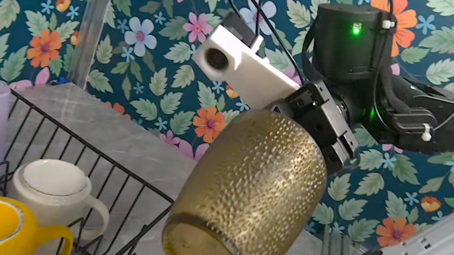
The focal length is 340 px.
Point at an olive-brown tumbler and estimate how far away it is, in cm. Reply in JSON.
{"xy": [245, 200], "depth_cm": 16.1}
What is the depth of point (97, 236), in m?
0.430
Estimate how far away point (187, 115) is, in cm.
85.5
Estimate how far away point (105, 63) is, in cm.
88.3
